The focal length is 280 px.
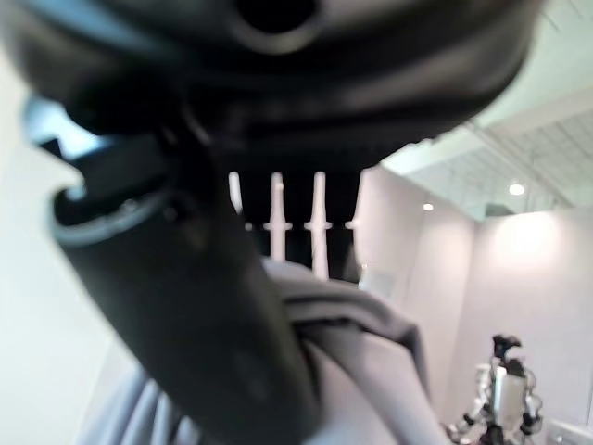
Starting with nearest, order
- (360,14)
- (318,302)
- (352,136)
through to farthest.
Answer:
(360,14)
(352,136)
(318,302)

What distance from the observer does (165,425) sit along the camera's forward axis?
3.19 inches

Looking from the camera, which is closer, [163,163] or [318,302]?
[163,163]

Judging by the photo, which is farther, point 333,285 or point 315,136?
point 333,285

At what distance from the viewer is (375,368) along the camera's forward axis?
0.087 meters

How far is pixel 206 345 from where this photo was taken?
0.222 feet

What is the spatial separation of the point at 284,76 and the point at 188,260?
42mm

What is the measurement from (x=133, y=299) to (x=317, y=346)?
51mm

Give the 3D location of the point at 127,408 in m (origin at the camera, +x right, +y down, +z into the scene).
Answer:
(-0.050, 0.053, 0.083)

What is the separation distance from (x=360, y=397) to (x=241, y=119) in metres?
0.084

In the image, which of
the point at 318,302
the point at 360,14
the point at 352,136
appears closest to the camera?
the point at 360,14

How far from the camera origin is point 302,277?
0.293 feet

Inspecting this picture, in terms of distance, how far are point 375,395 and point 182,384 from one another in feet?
0.182

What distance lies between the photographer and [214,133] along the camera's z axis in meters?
0.062

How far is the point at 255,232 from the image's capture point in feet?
0.333

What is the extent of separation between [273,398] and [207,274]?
40 millimetres

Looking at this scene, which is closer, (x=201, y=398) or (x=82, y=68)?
(x=82, y=68)

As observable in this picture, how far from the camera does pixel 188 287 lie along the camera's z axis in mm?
63

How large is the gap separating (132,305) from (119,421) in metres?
0.048

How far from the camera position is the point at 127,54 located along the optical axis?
4.9 centimetres

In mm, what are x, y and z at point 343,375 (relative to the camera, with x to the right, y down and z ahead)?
(15, 44, 85)

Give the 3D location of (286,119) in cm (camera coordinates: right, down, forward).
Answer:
(-0.2, -2.5, 6.1)

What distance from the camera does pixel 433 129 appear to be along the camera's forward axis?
0.064m
